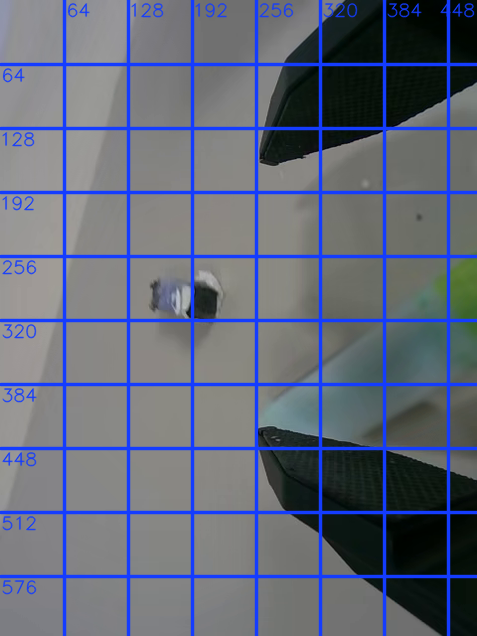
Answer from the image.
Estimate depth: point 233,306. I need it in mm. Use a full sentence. Seen from the camera, point 233,306 lies at a depth of 156 millimetres.
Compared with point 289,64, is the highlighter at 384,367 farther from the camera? Yes.
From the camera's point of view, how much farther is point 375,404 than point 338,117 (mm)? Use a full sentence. Seen from the camera, point 375,404 lies further off than point 338,117 by about 27 millimetres.
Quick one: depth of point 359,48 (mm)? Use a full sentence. Point 359,48 has a depth from the camera of 63 millimetres.
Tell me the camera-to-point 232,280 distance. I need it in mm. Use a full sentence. From where the picture was taken, point 232,280 is about 158 millimetres away.
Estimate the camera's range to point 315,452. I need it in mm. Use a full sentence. Point 315,452 lies at roughly 86 millimetres from the camera.
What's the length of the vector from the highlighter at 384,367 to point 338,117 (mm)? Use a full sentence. The direct distance between the highlighter at 384,367 and point 338,117 works out to 65 millimetres.
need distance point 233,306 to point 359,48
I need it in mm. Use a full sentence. The direct distance between point 233,306 and point 359,48 works out to 104 millimetres.
